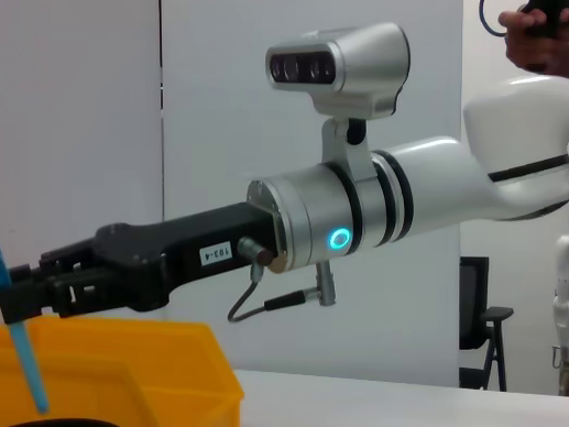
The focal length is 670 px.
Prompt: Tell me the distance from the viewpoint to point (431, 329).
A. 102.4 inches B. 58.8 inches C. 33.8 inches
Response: C

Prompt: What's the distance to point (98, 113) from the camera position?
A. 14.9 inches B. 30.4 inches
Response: B

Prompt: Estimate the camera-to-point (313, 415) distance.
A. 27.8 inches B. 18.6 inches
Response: A

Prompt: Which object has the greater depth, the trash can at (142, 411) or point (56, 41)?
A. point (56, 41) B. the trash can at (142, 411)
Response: A

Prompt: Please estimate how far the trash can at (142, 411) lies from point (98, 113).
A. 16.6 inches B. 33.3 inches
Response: A

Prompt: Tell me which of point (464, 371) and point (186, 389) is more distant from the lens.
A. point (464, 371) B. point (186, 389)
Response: A

